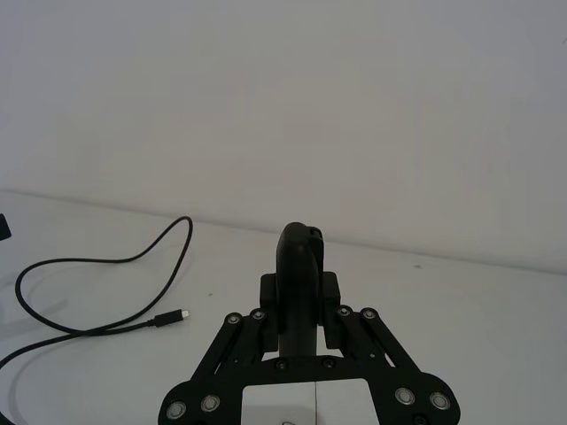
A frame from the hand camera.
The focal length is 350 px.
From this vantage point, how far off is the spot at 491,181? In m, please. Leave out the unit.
0.425

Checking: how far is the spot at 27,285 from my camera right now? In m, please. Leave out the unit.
0.372

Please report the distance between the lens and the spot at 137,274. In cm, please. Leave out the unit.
39.2

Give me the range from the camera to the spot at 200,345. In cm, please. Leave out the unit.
30.8

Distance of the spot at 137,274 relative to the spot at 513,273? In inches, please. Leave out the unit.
17.2

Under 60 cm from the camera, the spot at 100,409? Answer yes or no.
yes

